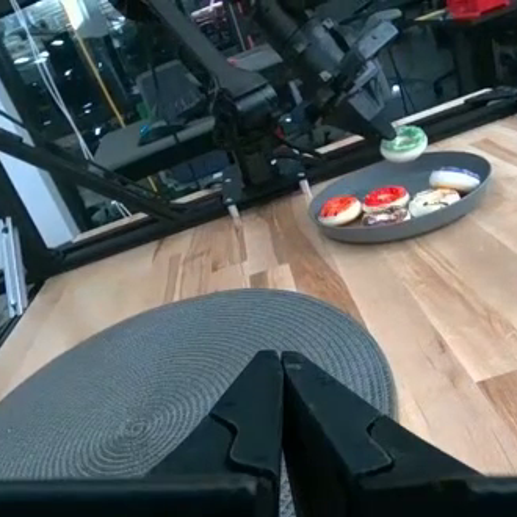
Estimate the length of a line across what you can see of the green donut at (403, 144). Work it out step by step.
Physical size ≈ 5.0 cm
Edge pixels: (381, 142), (426, 145)
Size in the image = √((426 - 381)² + (145 - 142)²) = 45 px
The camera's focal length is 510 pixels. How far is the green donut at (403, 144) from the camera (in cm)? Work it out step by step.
Distance = focal length · physical size / size in the image = 510 · 5.0 / 45 = 56.7 cm
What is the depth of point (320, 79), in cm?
55.0
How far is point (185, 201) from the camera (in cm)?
81.1
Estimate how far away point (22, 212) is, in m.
0.745
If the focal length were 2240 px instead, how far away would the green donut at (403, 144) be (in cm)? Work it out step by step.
Distance = focal length · physical size / size in the image = 2240 · 5.0 / 45 = 248.9 cm
